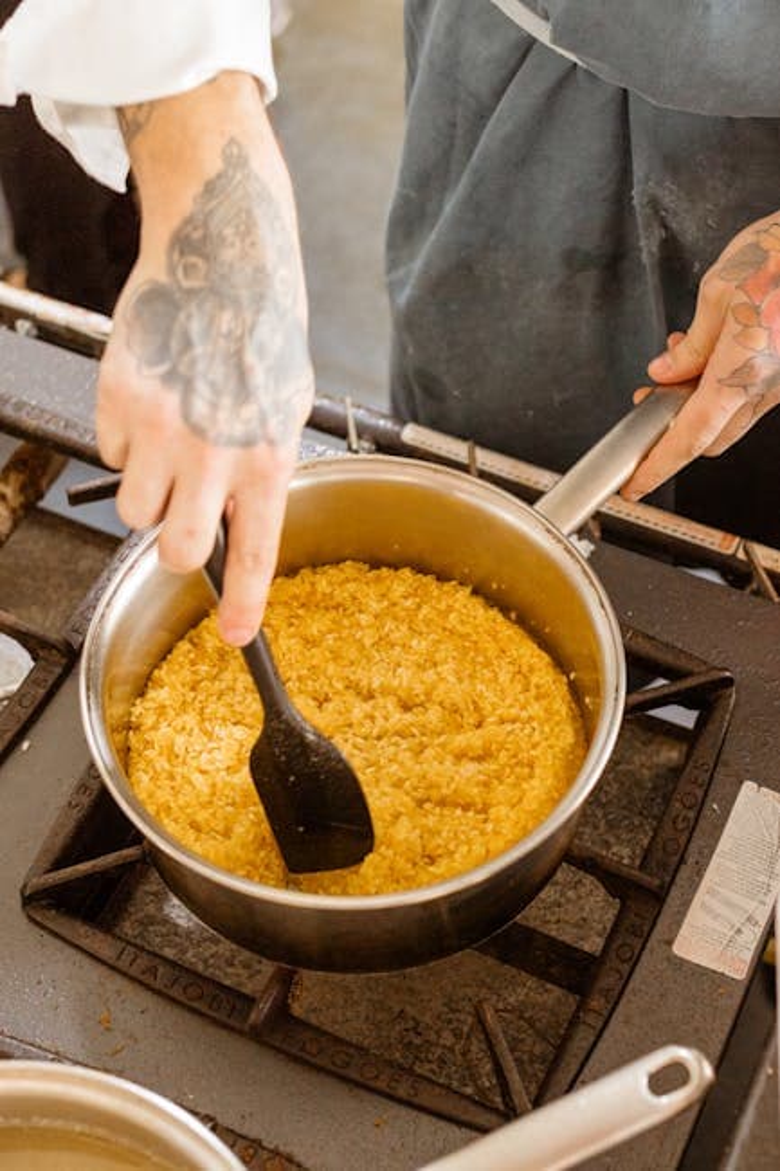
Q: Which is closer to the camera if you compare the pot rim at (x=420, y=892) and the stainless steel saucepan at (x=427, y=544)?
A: the pot rim
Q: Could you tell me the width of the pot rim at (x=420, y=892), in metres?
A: 0.220 meters
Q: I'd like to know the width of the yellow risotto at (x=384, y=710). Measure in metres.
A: 0.212 meters
